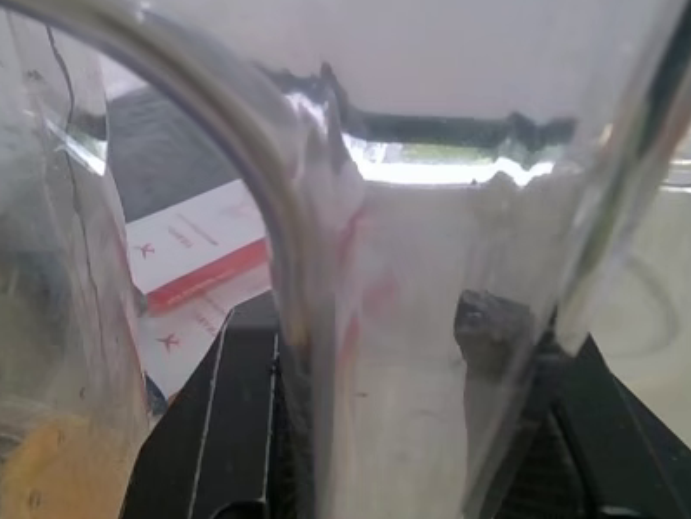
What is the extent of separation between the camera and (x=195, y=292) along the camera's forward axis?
35.4 cm

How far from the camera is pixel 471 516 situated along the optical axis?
7.9 centimetres

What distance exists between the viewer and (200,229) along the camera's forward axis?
0.390m

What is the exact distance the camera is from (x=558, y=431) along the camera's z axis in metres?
0.067

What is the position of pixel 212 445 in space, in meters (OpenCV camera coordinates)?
(-0.012, 0.017, 0.063)

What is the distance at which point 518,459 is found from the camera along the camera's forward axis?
0.072 meters

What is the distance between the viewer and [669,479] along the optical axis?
0.065 m

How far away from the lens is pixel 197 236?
38.3 cm

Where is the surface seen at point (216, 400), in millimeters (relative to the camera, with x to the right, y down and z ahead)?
(-13, 14, 67)

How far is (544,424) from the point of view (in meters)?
0.069

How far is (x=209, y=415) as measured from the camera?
0.066 metres

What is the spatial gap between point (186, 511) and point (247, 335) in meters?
0.021

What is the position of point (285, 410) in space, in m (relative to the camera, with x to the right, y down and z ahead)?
(-0.006, 0.016, 0.072)
